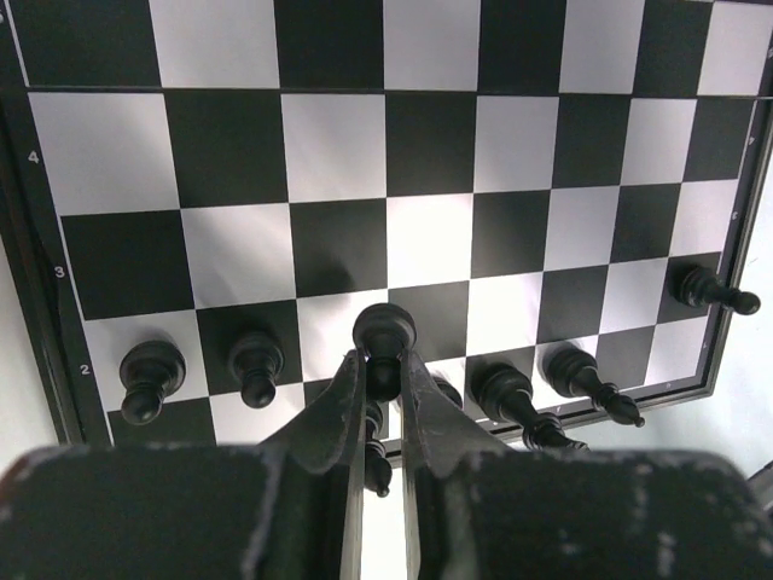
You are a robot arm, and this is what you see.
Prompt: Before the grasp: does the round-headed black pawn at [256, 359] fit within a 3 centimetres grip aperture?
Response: Yes.

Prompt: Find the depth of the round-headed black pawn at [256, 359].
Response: About 165 millimetres.

